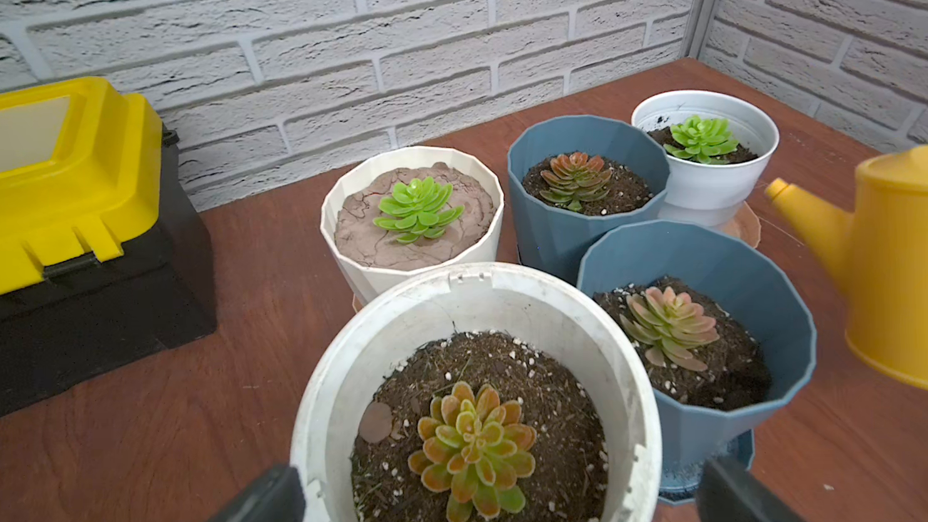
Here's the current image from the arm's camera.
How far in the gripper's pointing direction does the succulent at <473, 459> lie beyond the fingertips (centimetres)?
7.4cm.
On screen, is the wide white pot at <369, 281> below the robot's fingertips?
No.
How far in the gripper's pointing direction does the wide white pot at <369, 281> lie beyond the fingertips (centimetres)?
17.8cm.
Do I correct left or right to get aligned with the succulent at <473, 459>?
Left.
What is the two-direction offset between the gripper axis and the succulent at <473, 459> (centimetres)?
1.5cm left, 9.5cm down.
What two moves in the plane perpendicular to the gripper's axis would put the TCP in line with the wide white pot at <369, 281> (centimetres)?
9.0cm left, 6.6cm down.
